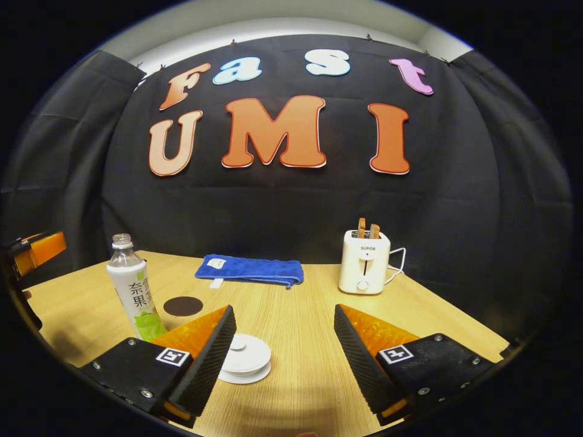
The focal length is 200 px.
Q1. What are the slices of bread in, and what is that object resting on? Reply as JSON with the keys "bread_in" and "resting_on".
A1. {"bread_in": "toaster", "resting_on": "wooden table"}

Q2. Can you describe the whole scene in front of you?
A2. I'm looking over a light wooden table that holds a bottle, a dark round coaster, a blue cloth, a white toaster and a round white object, with my two gripper fingers in the foreground. Behind the table hangs a black cloth backdrop with large colourful letters spelling "Fast UMI".

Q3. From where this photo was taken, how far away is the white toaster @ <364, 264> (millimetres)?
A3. 431 millimeters

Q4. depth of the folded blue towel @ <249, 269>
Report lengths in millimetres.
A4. 567 millimeters

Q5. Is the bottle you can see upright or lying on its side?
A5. Upright

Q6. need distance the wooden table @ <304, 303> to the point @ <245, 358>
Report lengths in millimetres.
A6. 268 millimeters

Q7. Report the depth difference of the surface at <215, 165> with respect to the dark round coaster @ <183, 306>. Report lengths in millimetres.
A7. 319 millimeters

